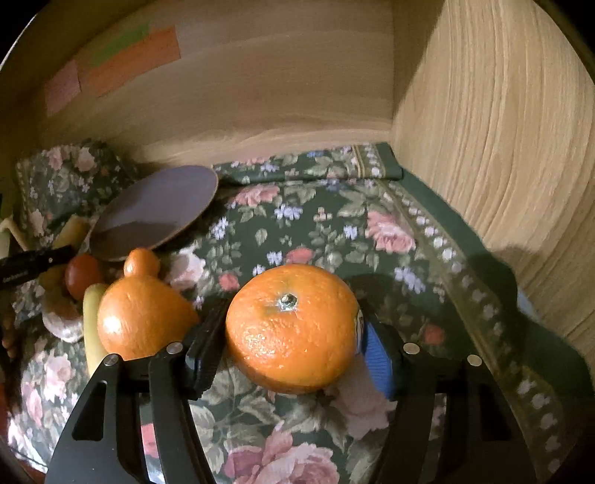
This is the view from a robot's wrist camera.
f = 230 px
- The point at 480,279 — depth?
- 134 millimetres
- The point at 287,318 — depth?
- 81 millimetres
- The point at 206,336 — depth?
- 80 millimetres
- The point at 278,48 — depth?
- 229 millimetres
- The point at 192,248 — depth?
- 208 millimetres
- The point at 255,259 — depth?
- 195 millimetres
